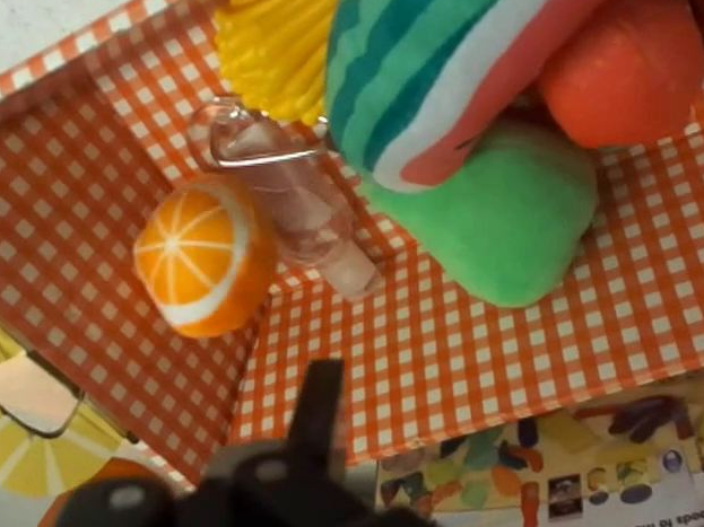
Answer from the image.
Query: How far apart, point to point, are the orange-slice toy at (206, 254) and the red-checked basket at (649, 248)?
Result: 6.2 inches
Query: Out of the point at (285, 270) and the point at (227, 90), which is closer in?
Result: the point at (227, 90)
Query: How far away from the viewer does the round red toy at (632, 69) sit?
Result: 9.3 inches
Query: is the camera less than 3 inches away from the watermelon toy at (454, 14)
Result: nope
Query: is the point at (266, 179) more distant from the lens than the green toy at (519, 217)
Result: yep
